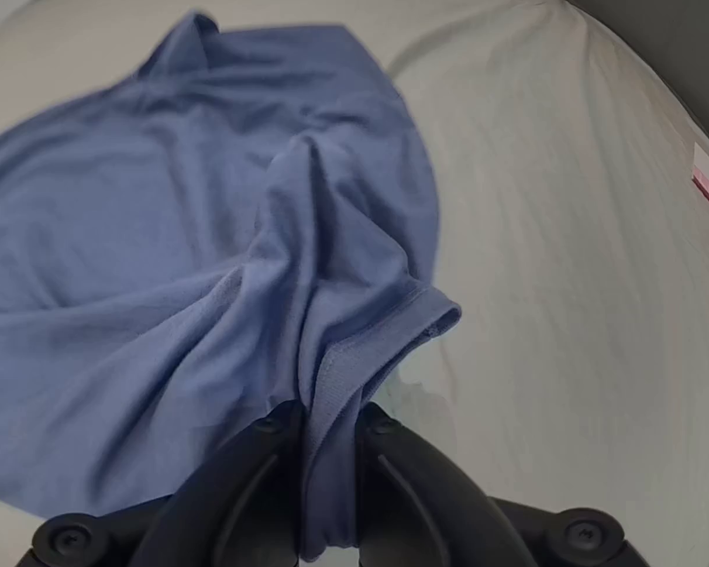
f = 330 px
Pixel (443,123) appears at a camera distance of 229mm.
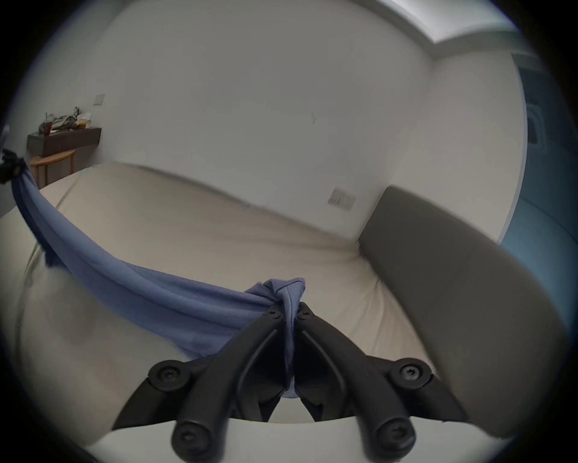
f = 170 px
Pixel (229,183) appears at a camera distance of 1008mm.
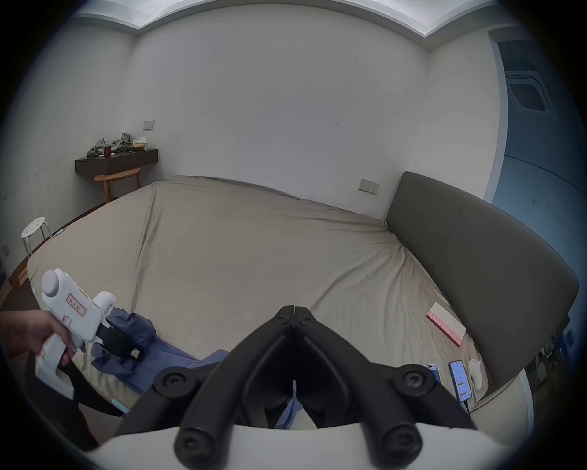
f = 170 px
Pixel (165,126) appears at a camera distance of 1142mm.
